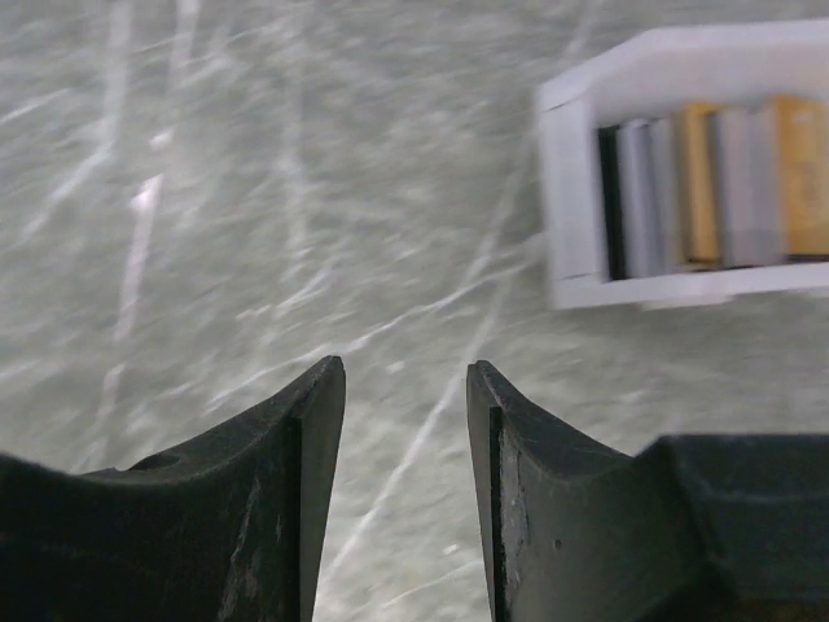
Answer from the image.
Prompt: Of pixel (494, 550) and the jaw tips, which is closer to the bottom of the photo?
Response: pixel (494, 550)

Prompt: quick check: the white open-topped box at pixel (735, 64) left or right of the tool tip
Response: right

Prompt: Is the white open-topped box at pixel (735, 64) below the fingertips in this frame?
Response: no

